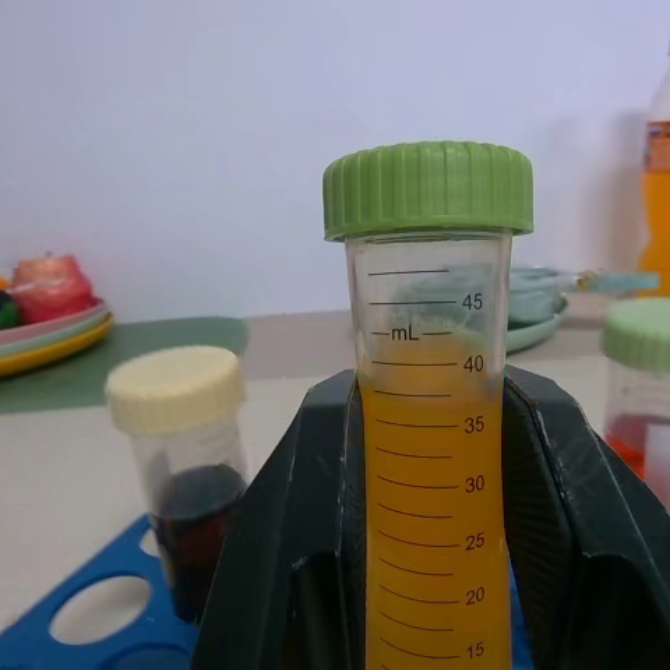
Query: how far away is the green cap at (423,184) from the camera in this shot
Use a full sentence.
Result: From the viewpoint of this photo, the green cap at (423,184) is 7.6 cm away.
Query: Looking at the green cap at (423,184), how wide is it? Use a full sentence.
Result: The width across the green cap at (423,184) works out to 1.2 cm.
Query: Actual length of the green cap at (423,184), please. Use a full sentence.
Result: In the real world, the longest dimension of the green cap at (423,184) is about 3.2 cm.
